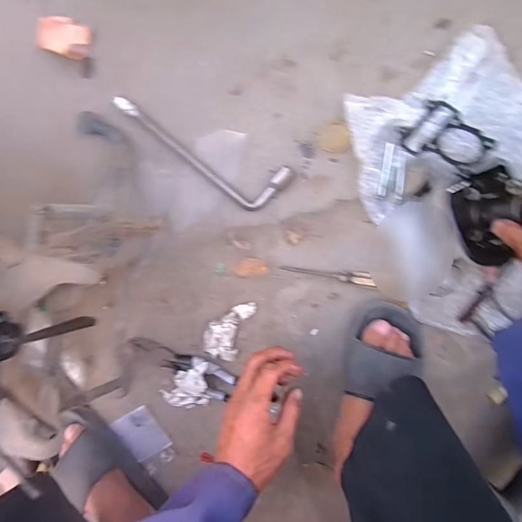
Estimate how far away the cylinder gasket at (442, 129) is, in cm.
46.1
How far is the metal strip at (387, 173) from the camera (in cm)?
50.1
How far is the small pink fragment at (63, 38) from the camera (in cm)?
53.0
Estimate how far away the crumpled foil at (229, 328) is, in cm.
55.5
